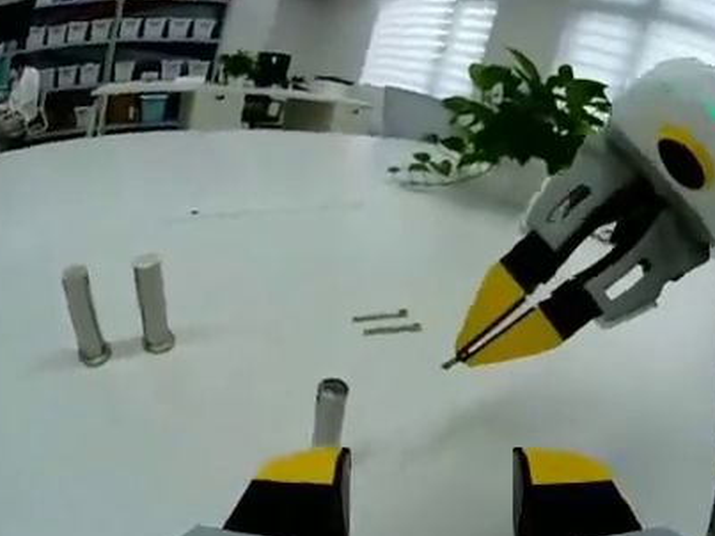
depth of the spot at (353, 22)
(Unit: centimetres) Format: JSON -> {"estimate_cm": 409.7}
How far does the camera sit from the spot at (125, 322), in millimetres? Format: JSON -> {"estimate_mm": 248}
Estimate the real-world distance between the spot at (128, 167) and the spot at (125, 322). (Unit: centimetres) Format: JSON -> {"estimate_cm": 44.2}
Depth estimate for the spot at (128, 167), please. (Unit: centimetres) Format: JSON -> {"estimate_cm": 56.0}
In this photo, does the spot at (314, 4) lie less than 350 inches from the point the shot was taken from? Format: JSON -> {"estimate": true}
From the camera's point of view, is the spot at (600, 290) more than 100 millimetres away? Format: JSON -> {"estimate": true}
